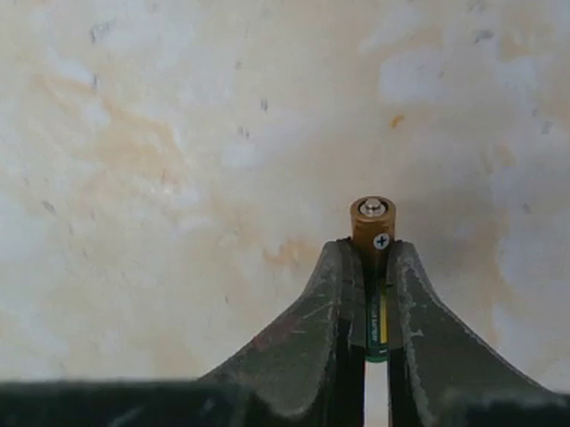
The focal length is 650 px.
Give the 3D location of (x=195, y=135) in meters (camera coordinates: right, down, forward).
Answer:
(-0.021, -0.019, 0.162)

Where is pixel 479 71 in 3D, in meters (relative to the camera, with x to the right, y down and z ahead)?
(0.046, -0.034, 0.148)

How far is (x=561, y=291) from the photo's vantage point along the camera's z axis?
17.0 cm

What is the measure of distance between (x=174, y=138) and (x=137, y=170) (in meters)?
0.013

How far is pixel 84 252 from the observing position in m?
0.178

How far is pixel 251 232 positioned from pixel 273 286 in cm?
1.7

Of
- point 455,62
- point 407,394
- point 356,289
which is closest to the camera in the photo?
point 407,394

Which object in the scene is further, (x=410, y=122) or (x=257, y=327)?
(x=257, y=327)

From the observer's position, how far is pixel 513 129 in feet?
0.501

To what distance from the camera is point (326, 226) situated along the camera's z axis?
169 mm

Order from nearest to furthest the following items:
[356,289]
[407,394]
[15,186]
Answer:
[407,394], [356,289], [15,186]

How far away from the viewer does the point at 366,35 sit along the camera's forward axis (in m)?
0.147

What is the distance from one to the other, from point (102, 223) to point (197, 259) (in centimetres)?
2.5

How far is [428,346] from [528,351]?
0.106 meters

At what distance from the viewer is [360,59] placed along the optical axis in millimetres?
150

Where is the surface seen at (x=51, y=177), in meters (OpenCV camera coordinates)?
(-0.056, -0.009, 0.170)

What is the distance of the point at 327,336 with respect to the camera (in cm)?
9.3

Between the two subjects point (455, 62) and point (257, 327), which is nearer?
point (455, 62)

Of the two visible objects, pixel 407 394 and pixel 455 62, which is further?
pixel 455 62

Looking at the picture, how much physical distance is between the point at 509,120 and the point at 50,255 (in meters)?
0.122

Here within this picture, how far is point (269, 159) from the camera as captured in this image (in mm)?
163

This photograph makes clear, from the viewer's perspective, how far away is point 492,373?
3.02 inches

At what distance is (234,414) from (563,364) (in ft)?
0.554
